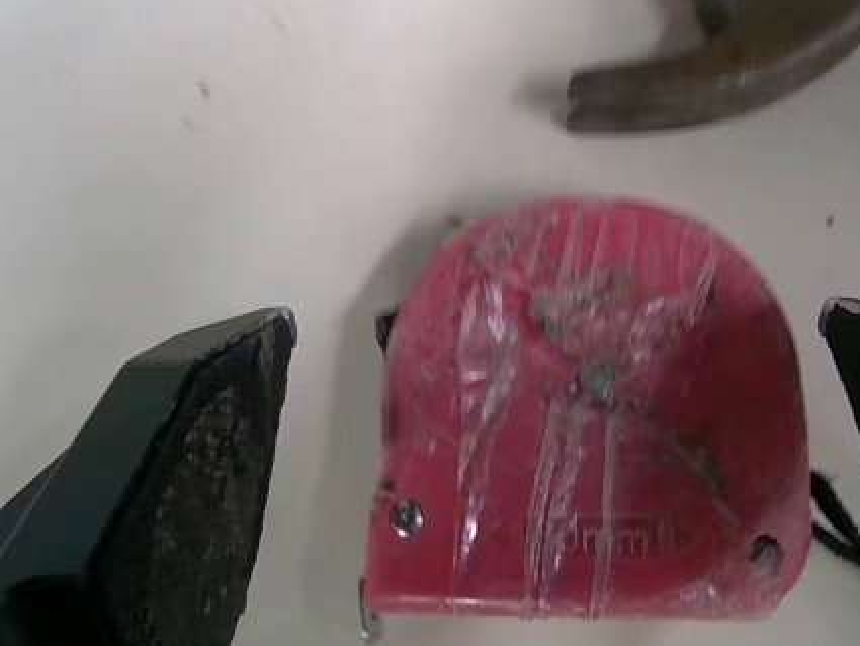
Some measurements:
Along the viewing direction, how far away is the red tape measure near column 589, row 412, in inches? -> Roughly 3.8 inches.
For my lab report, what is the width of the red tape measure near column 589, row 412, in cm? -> Roughly 5.1 centimetres.
